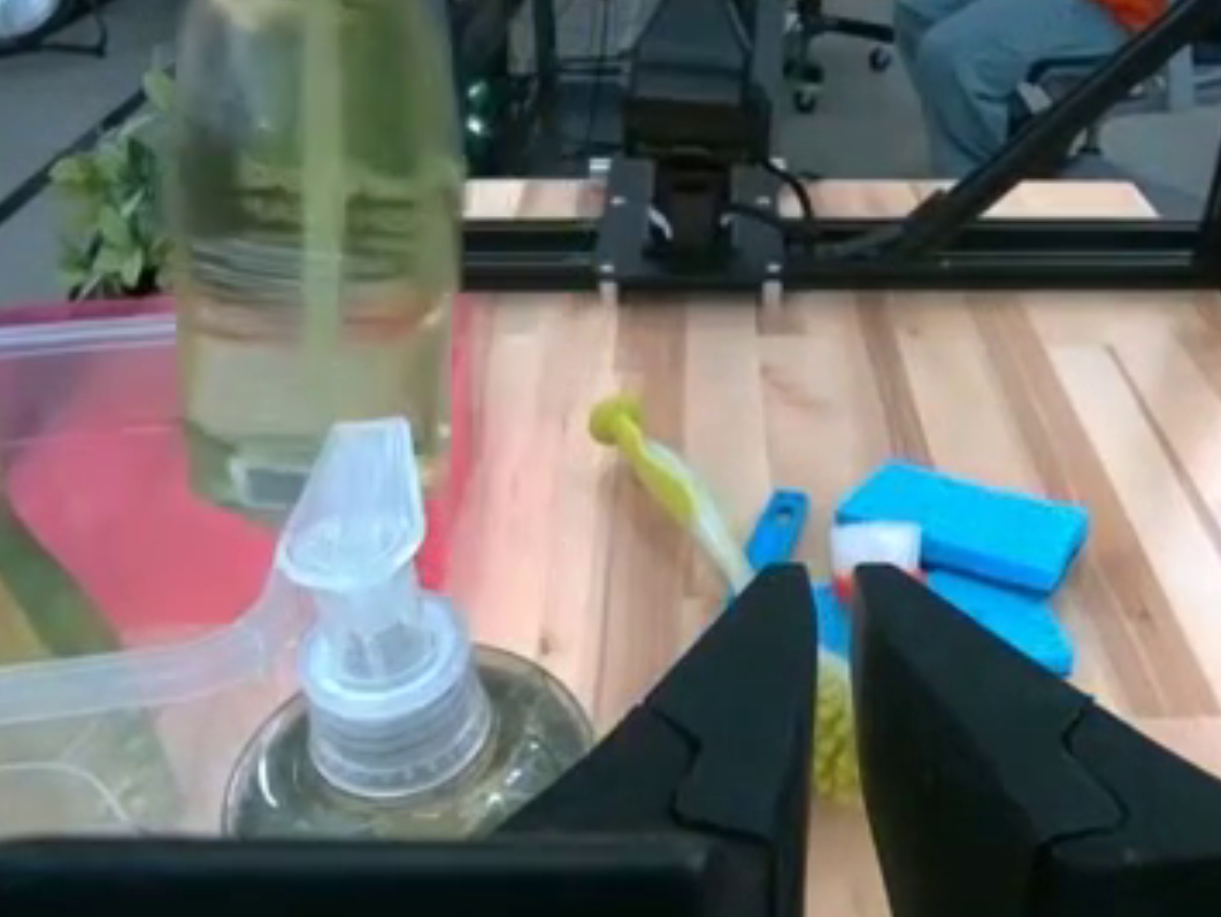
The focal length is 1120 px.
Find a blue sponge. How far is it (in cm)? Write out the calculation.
Location: (998, 536)
Edges: (847, 497), (1074, 555)
Span in pixels = √((1074 − 847)² + (555 − 497)²) = 234 px
True span ≈ 9.8 cm
Depth = focal length × true span / span in pixels = 1120 × 9.8 / 234 = 46.9 cm
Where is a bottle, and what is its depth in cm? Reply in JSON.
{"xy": [432, 729], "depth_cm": 16.6}
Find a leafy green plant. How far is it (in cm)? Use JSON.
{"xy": [101, 177], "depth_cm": 54.6}
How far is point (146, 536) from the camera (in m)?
0.427
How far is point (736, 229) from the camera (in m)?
0.705
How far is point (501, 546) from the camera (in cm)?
50.6
